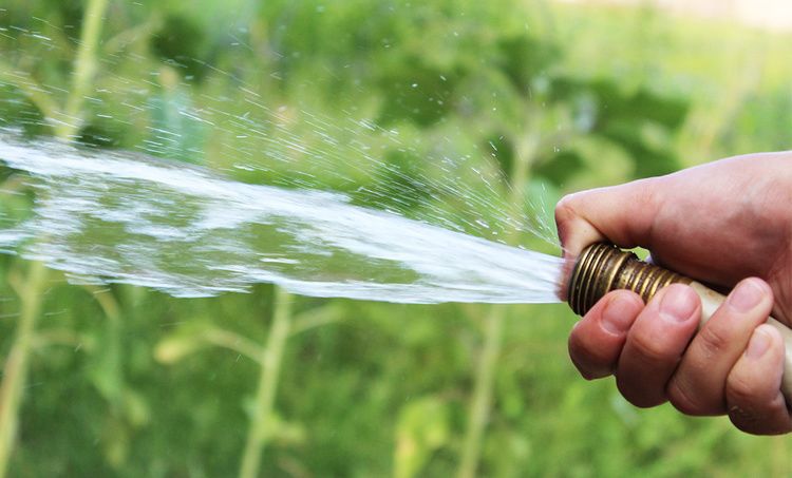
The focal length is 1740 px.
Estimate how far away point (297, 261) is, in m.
0.687
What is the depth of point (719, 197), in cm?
68.1
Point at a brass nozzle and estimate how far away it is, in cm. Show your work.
Location: (615, 276)
Edges: (569, 280), (690, 279)
Apparent size = √((690 − 569)² + (280 − 279)²) = 121 px
True size ≈ 4.4 cm
Depth = focal length × true size / apparent size = 1740 × 4.4 / 121 = 63.3 cm
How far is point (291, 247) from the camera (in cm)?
69.7
